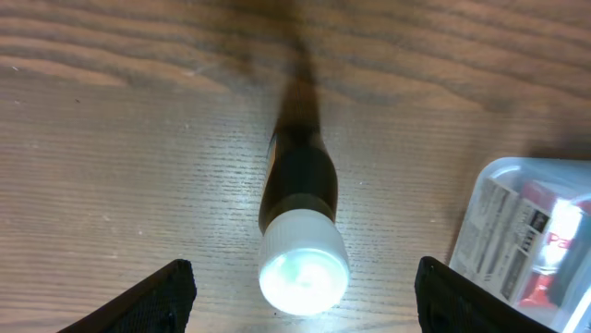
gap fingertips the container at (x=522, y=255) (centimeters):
14.5
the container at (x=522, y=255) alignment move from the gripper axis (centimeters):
12.6 right, 4.4 down
